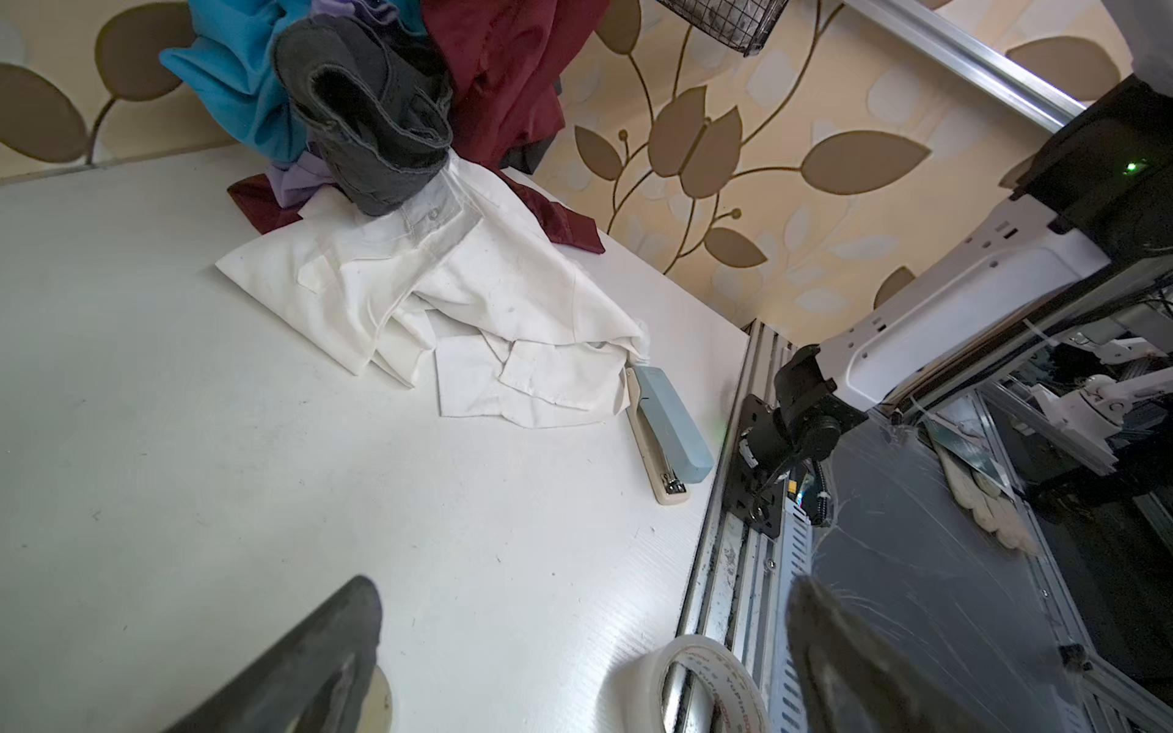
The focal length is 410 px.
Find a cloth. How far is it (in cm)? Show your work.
Position in the image: (348, 273)
Edge pixels: (391, 373), (521, 204)
Apparent size = √((521 − 391)² + (373 − 204)²) = 213 px
Actual size ≈ 21.8 cm
Distance from the camera = focal length × actual size ÷ apparent size = 410 × 21.8 ÷ 213 = 42.0 cm
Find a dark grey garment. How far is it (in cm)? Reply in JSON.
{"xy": [372, 108], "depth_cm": 29.8}
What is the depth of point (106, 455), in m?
0.276
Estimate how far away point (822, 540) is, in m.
0.480
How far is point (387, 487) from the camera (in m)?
0.332
